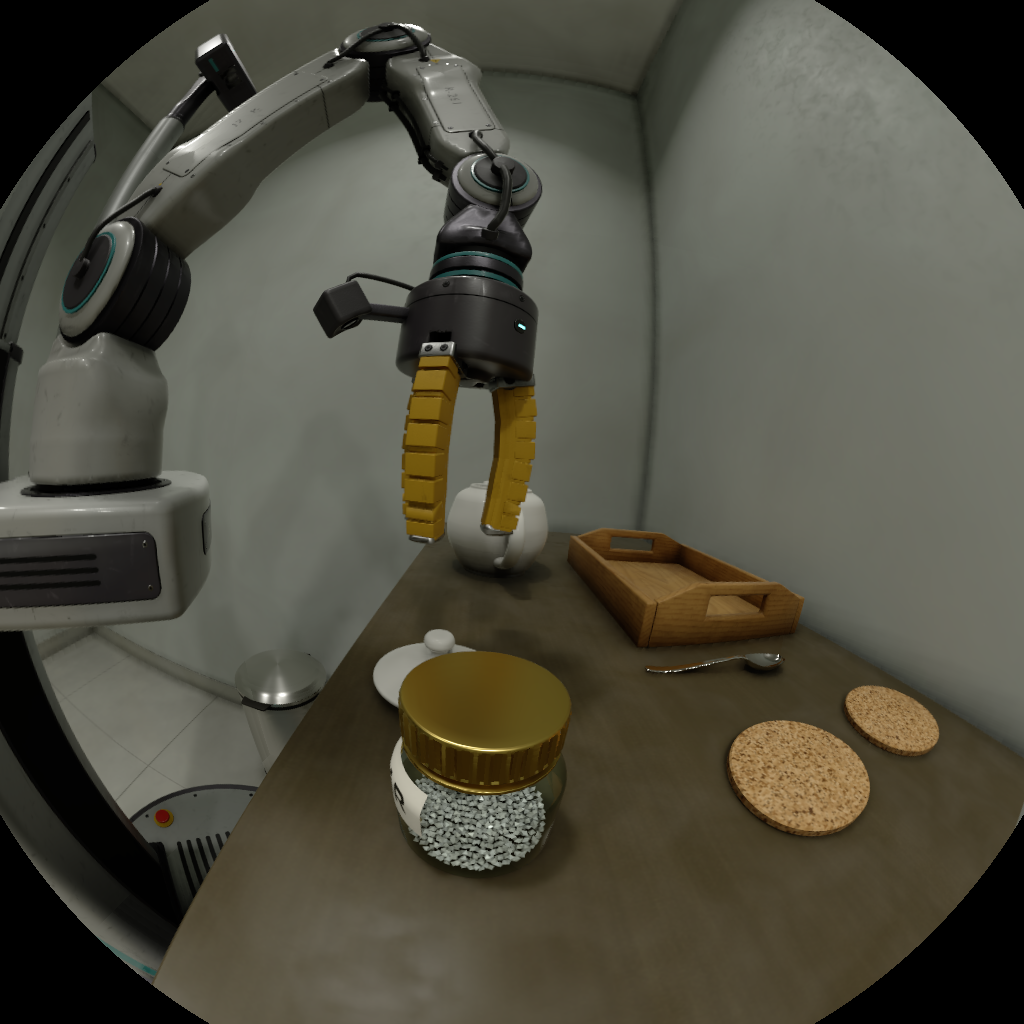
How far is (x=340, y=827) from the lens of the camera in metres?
0.094

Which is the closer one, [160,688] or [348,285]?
[348,285]

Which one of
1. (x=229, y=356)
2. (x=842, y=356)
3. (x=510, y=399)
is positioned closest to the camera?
(x=510, y=399)

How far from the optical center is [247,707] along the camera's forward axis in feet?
1.945

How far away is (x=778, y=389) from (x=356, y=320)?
0.552 metres

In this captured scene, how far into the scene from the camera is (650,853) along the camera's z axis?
0.092 metres

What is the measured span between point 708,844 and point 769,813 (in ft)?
0.118

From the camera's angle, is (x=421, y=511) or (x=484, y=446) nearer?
(x=421, y=511)

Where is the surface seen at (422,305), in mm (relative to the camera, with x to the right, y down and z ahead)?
(-50, -116, 174)

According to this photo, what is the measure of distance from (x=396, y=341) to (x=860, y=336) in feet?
3.066

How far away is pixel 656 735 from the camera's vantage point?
0.572 ft

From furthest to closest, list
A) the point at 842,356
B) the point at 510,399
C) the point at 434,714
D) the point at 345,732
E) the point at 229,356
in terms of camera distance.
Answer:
the point at 229,356, the point at 842,356, the point at 510,399, the point at 345,732, the point at 434,714

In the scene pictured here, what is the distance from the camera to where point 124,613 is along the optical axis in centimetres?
11.9

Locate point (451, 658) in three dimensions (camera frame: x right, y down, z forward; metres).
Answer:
(-0.022, 0.053, 0.120)

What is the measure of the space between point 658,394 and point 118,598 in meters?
1.012

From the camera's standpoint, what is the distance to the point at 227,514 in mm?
829

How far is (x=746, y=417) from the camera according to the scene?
0.497 meters

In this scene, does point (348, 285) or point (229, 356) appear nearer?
point (348, 285)

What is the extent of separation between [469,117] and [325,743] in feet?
1.423

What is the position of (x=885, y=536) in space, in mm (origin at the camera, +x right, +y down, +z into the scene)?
(397, 26, 231)

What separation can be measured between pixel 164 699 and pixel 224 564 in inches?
26.59

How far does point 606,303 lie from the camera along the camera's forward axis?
82.9 centimetres

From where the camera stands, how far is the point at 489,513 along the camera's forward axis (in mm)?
229
